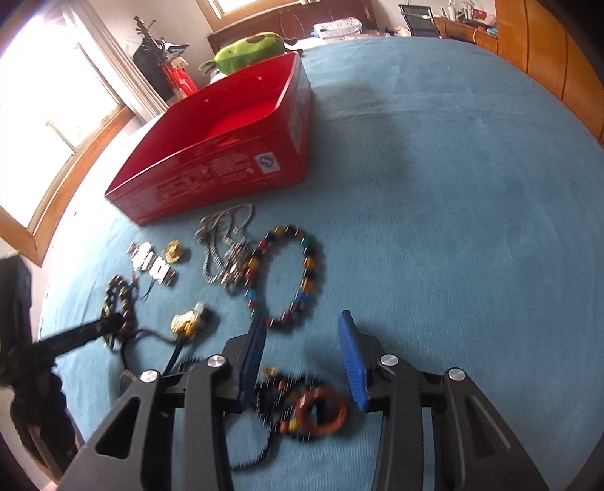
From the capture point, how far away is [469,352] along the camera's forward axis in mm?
99

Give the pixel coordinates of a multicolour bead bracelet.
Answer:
(287, 279)

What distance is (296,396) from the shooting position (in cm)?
11.6

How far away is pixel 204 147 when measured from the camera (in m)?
0.154

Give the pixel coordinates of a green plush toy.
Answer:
[249,50]

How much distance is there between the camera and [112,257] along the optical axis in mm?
249

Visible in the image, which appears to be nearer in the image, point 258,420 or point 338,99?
point 258,420

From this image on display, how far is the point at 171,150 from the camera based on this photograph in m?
0.316

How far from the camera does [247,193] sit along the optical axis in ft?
0.660

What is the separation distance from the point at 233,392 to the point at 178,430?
128mm

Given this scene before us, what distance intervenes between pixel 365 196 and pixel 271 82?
0.884 feet

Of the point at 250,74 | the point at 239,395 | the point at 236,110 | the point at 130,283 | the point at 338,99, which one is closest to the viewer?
the point at 239,395

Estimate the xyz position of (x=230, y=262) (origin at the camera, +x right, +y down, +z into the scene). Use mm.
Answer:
(-55, 4, 174)

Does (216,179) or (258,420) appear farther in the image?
(216,179)

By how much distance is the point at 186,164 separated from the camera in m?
0.169

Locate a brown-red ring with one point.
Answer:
(321,410)

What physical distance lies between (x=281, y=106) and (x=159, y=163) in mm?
117

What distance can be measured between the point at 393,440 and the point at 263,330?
3.12 inches

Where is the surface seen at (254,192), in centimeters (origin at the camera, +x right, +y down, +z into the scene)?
(-4.2, -5.8, 20.1)

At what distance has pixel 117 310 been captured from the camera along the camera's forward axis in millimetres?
200
